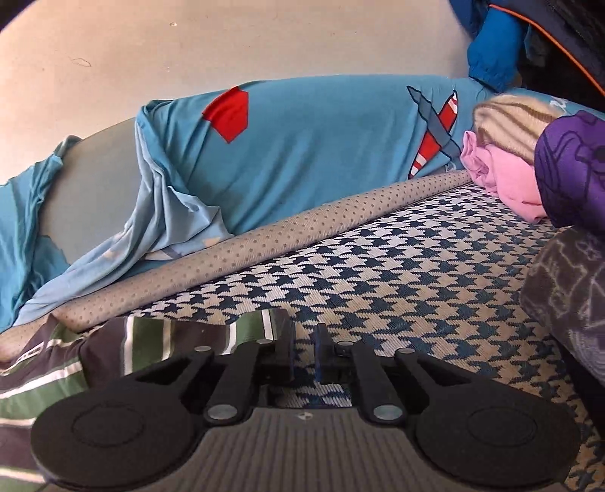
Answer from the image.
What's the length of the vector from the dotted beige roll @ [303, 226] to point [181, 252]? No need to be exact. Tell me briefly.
The distance is about 12 cm.
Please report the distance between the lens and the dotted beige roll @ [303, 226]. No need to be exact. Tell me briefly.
Maybe 29 cm.
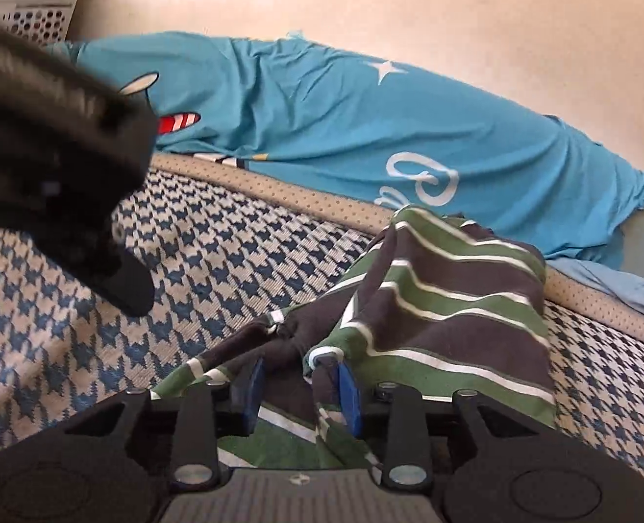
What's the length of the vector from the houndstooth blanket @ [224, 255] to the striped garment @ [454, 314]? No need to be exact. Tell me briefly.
The distance is about 17 cm.
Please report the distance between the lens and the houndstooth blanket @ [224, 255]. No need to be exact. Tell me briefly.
Maybe 27 cm.
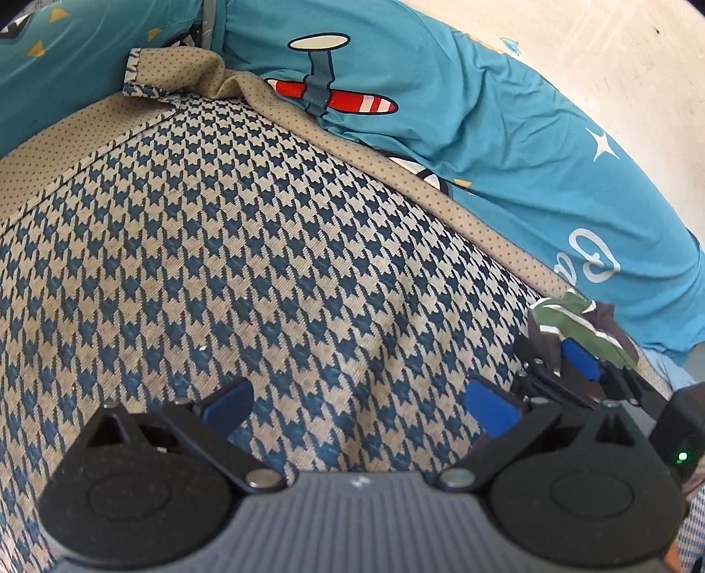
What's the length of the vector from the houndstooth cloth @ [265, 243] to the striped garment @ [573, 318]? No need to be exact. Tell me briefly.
The distance is about 29 cm.
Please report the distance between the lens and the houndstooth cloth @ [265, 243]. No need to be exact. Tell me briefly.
Maybe 24 cm.
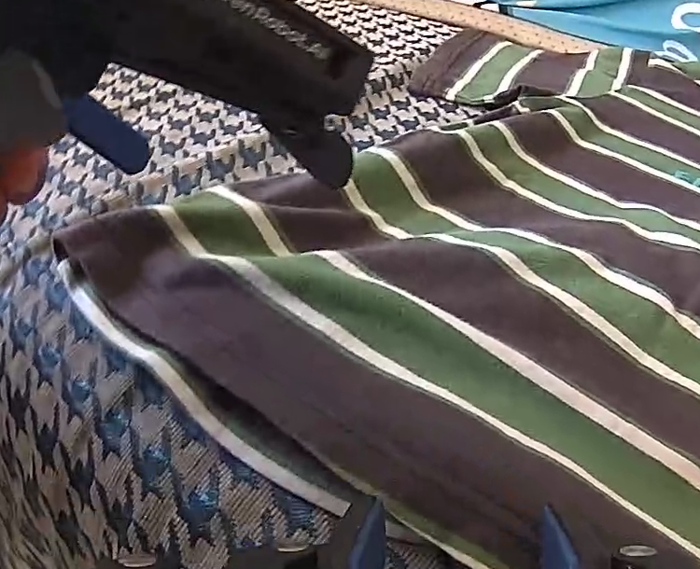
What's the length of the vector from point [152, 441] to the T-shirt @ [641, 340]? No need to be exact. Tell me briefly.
The distance is about 18 cm.
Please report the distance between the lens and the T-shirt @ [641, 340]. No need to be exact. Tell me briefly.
Maybe 25 cm.
